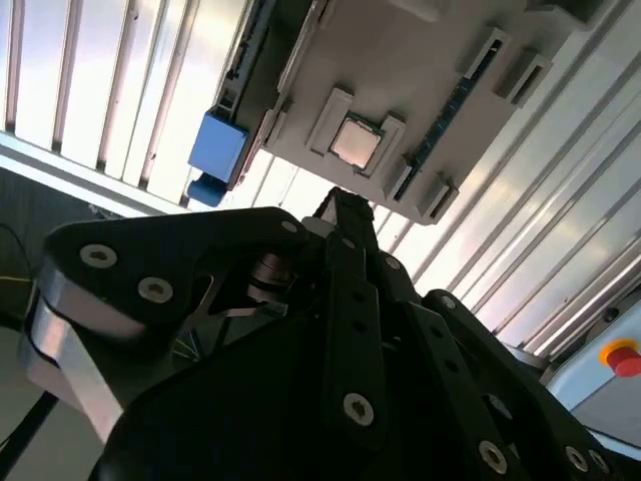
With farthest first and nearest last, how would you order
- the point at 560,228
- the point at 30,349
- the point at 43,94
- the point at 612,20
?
the point at 560,228
the point at 43,94
the point at 612,20
the point at 30,349

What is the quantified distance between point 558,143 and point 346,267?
305 millimetres

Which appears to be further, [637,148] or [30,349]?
[637,148]

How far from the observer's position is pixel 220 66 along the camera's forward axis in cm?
31.2

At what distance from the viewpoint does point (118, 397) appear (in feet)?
0.213

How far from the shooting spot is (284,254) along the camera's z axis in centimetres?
11.1

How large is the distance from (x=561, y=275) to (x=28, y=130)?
0.522 m

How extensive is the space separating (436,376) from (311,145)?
0.264 metres

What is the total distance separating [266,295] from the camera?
0.112 meters

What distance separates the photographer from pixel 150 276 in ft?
0.253

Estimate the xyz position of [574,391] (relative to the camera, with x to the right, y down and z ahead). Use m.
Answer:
(0.275, 0.166, 0.423)

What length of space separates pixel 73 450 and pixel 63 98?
1.235 meters

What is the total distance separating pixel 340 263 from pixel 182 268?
0.152ft

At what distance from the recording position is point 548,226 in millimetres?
372

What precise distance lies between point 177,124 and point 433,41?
0.216m

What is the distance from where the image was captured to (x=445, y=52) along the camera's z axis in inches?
11.54

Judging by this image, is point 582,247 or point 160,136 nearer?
point 160,136

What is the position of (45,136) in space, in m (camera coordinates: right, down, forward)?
(-0.242, -0.089, 0.348)

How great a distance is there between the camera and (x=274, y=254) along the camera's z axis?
4.31 inches

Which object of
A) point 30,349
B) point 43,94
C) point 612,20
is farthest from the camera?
point 43,94

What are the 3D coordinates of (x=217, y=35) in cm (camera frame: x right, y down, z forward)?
(-7.7, -15.4, 30.1)

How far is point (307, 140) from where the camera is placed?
329mm

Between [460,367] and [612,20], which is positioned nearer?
[460,367]
